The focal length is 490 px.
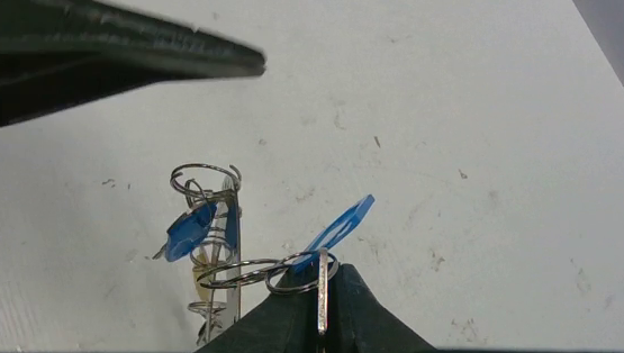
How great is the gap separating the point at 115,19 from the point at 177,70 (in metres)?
0.020

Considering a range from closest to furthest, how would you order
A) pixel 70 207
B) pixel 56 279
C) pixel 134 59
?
1. pixel 134 59
2. pixel 56 279
3. pixel 70 207

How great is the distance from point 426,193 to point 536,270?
13.2cm

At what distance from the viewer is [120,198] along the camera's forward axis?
0.385 m

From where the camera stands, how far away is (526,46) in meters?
0.575

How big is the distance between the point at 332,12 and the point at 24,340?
399 millimetres

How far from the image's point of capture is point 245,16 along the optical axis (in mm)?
485

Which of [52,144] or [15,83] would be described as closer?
[15,83]

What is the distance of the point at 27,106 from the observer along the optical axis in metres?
0.129

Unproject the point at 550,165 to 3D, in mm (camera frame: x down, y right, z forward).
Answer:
(-11, 256, 513)

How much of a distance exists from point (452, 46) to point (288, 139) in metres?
0.230

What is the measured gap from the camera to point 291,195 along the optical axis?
42.3 centimetres

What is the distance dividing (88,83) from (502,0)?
1.903 feet

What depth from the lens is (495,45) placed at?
1.842ft

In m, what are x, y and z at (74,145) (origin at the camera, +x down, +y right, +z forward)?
(-0.024, -0.186, 0.393)

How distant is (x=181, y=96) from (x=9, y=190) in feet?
0.497

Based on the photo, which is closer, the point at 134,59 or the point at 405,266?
the point at 134,59

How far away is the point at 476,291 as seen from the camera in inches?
17.00

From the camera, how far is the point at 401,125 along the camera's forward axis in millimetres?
482

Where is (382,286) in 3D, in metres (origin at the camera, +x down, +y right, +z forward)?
(0.094, 0.061, 0.411)

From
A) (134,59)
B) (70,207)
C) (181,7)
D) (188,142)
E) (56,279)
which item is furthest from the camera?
(181,7)

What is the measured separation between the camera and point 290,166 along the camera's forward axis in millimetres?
433
